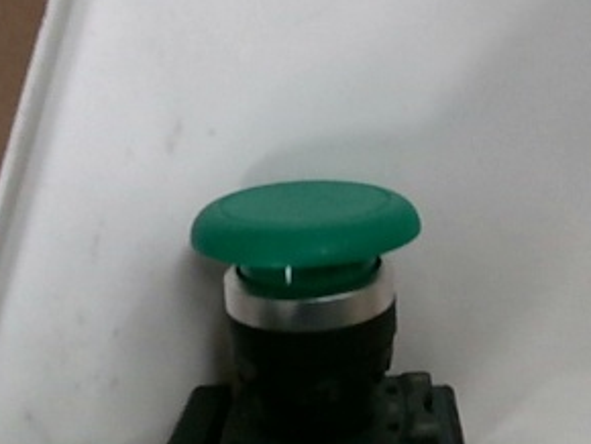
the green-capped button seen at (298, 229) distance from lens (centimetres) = 12.6
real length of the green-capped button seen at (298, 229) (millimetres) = 36
